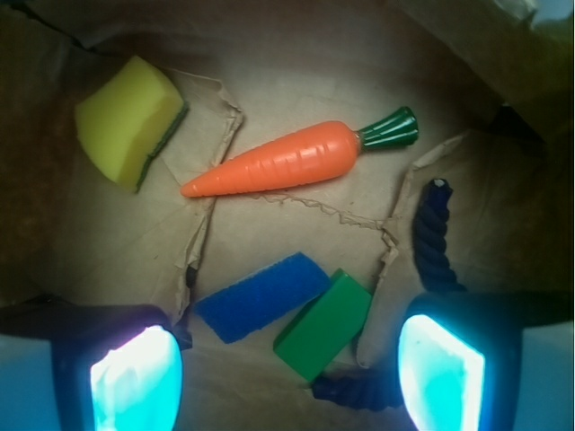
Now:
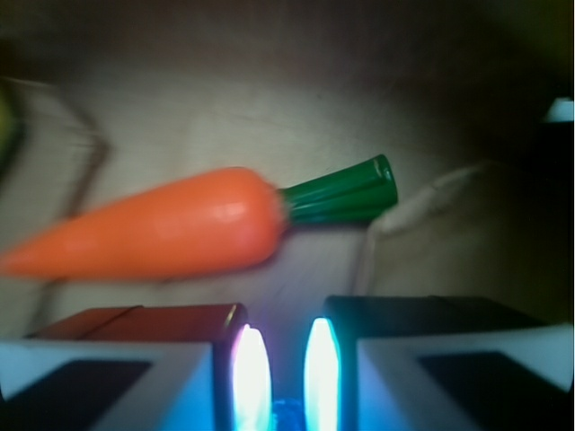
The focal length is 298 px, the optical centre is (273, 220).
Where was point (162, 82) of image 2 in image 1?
[277, 75]
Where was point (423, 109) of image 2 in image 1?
[435, 97]
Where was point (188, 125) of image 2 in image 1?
[295, 104]
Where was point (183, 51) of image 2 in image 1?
[294, 57]
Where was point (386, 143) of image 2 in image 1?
[414, 116]
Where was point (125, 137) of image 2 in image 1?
[255, 112]
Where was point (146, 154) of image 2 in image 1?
[270, 123]
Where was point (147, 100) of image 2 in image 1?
[268, 87]
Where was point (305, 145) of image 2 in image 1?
[367, 117]
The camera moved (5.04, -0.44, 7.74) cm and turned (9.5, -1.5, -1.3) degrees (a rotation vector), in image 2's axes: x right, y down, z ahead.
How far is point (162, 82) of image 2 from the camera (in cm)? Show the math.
In image 1: (277, 75)
Lens distortion: small
Corrected for the turn = (277, 75) rotated by (-9.5, 1.5, 1.3) degrees = (287, 132)
Parallax in x = 287 - 162 = 125 px
Pixels from centre = 287 - 273 = 14 px
Depth = (focal length * move right - pixels from centre * move ahead) / parallax = (298 * 5.04 - 14 * 7.74) / 125 = (1501.92 - 108.36) / 125 = 1393.56 / 125 = 11.1 cm
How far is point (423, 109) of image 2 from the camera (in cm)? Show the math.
In image 1: (435, 97)
Lens distortion: too large to triangulate
Depth ~ 9.7 cm
